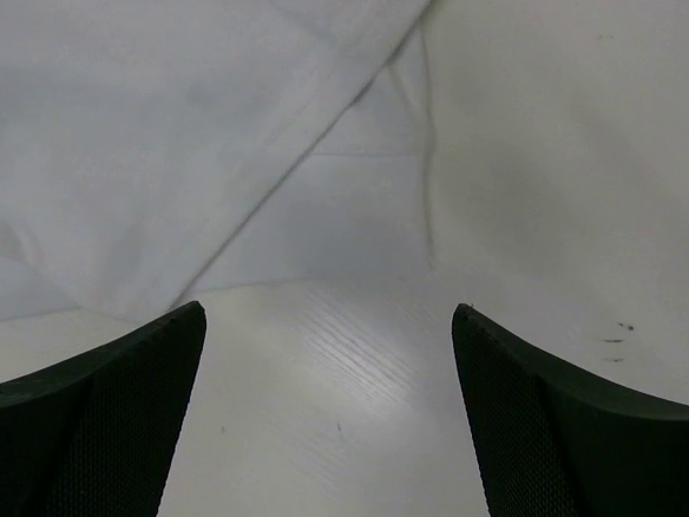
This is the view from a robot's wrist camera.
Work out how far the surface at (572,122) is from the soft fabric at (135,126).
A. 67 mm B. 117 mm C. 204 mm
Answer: C. 204 mm
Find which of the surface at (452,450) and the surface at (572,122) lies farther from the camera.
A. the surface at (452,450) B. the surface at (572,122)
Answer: A. the surface at (452,450)
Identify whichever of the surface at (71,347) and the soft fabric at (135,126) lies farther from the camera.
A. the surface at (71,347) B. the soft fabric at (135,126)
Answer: A. the surface at (71,347)
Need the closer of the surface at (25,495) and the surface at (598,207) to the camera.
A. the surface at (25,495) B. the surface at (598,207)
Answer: A. the surface at (25,495)
